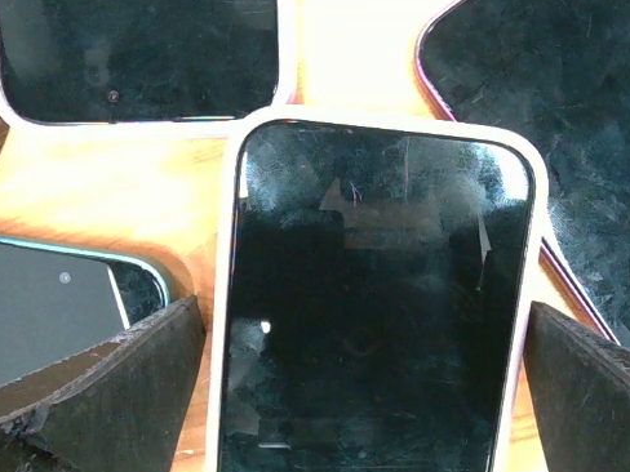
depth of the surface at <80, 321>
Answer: I'd estimate 14.9 cm.
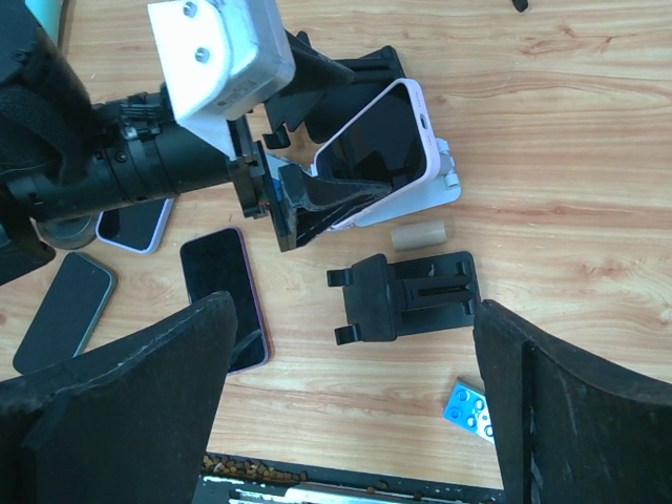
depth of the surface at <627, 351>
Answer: I'd estimate 37.9 cm.
